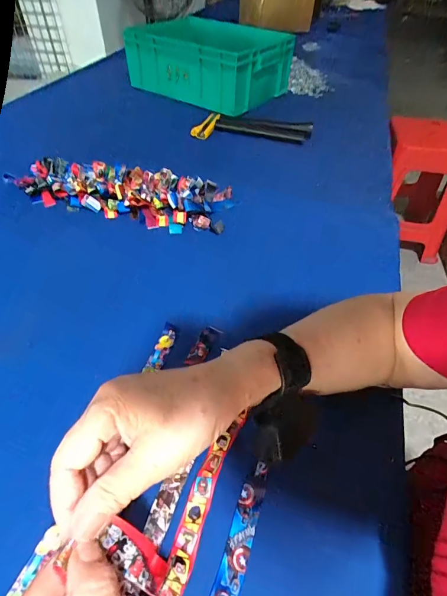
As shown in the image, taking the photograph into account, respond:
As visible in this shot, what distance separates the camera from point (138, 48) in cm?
94.6

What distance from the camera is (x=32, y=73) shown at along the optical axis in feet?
6.614

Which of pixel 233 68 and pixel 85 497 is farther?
pixel 233 68

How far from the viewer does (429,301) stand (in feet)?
1.006

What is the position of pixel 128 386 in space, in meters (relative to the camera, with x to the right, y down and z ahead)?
(-0.061, 0.056, 0.224)

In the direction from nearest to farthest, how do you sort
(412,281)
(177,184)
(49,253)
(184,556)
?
(184,556)
(49,253)
(177,184)
(412,281)

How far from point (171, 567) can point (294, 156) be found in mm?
857

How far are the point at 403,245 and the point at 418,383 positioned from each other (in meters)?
1.422

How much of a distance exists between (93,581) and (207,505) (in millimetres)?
141

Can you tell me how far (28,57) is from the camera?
1.927 meters

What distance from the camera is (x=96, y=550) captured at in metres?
0.205

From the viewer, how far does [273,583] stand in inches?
11.36

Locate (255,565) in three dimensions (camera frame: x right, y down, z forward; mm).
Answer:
(26, 221, 290)

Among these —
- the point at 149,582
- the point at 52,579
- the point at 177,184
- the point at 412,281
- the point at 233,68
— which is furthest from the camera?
the point at 412,281

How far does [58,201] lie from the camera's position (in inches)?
25.41

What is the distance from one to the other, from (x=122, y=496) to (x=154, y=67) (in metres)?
1.073

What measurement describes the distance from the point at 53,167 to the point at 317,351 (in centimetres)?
63.7

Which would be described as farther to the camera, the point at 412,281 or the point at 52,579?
the point at 412,281

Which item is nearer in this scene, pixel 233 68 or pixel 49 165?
pixel 49 165

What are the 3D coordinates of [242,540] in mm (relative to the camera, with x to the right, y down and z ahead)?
(16, 206, 299)

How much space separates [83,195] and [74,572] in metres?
0.574

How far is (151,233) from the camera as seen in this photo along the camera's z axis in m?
0.602

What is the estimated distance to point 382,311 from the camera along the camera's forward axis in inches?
13.87
